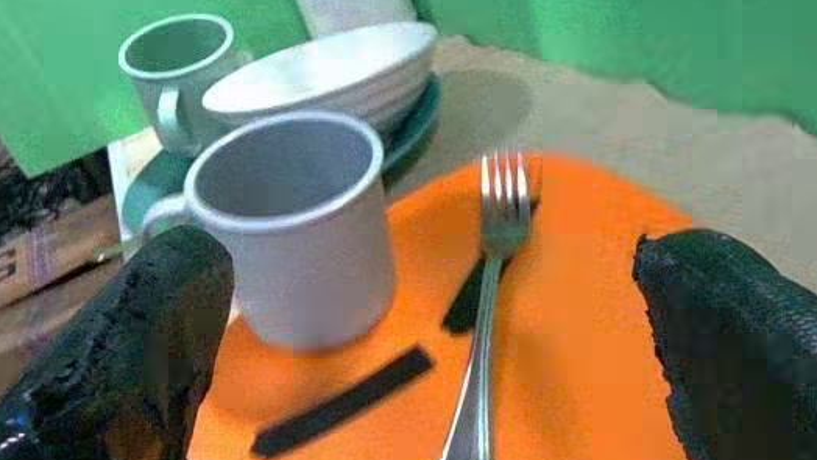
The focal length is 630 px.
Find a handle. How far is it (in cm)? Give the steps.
Location: (172, 122)
Opposite edges: (163, 88), (179, 151)
Apparent span = sqrt((179 - 163)^2 + (151 - 88)^2) = 65 px
Physical span ≈ 4.3 cm
Depth = focal length * physical span / apparent span = 630 * 4.3 / 65 = 41.7 cm
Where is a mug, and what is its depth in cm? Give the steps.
Location: (287, 189)
Opposite edges: (215, 144), (392, 299)
Apparent span = sqrt((392 - 215)^2 + (299 - 144)^2) = 235 px
Physical span ≈ 10.3 cm
Depth = focal length * physical span / apparent span = 630 * 10.3 / 235 = 27.6 cm
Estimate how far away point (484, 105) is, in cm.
45.1
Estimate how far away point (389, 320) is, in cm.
28.5
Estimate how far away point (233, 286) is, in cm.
10.0
